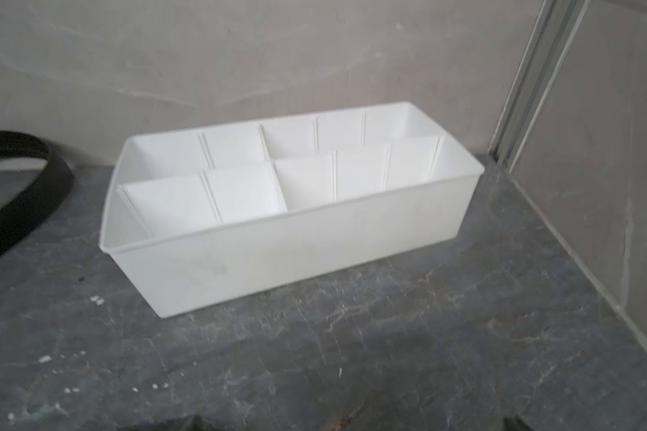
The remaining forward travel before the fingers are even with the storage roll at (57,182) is 0.265 m.
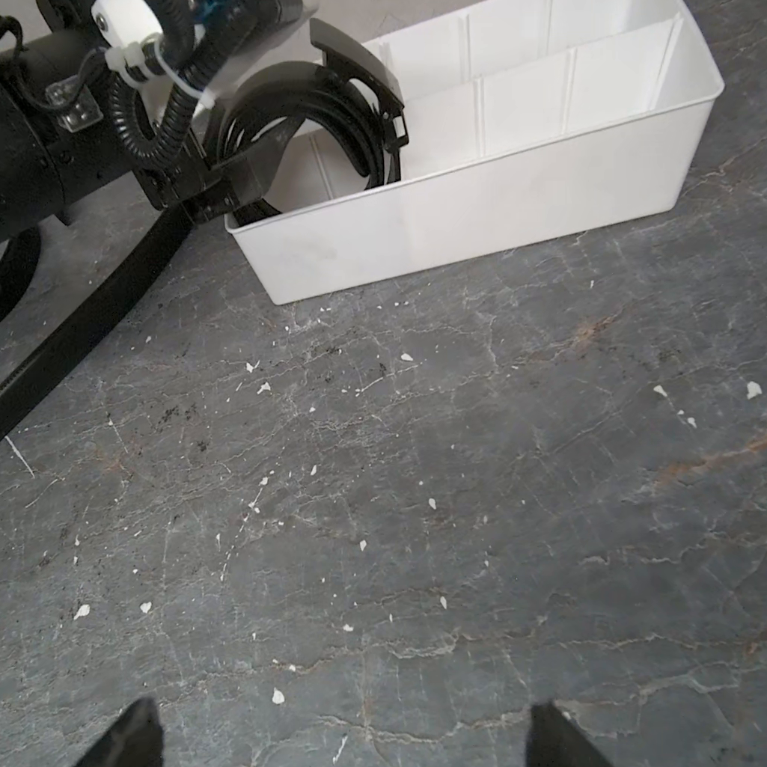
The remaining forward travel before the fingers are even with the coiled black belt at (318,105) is 0.287 m.
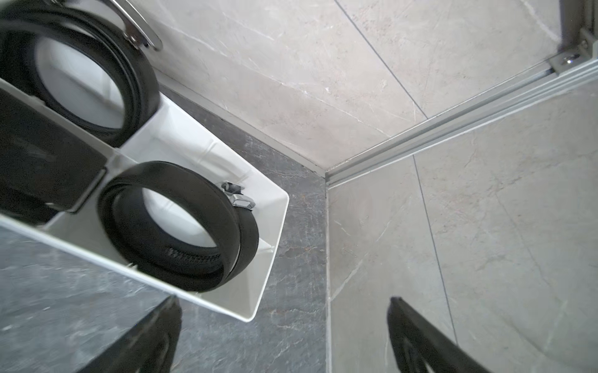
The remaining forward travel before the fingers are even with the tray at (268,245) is 0.144 m.
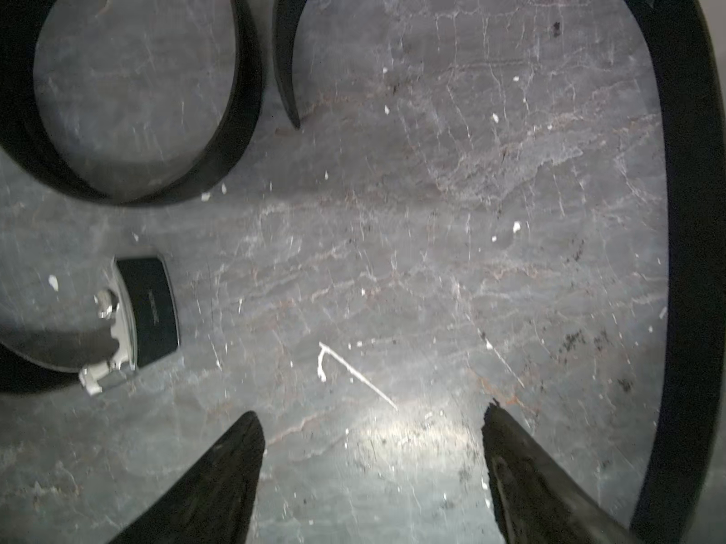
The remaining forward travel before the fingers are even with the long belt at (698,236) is 0.113 m.
